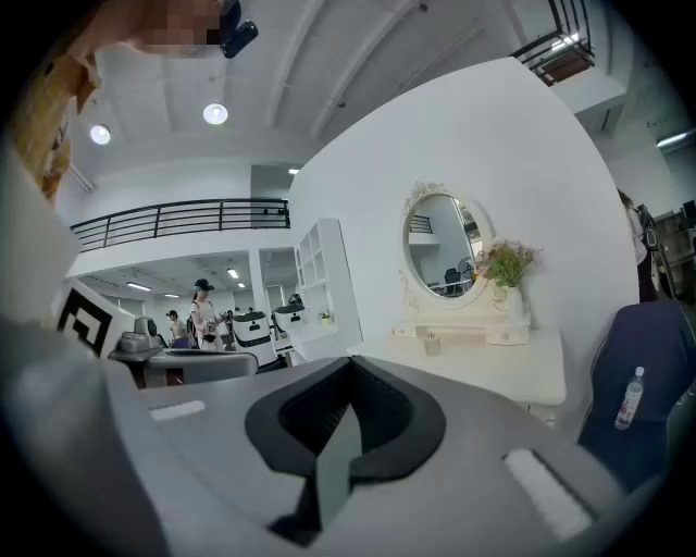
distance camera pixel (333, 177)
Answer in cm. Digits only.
169.1
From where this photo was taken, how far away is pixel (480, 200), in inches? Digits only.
22.7
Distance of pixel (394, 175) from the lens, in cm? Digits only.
97.8
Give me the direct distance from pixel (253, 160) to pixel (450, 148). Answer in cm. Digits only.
489.1
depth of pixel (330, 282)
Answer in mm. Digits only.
1526
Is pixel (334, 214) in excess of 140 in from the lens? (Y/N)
N
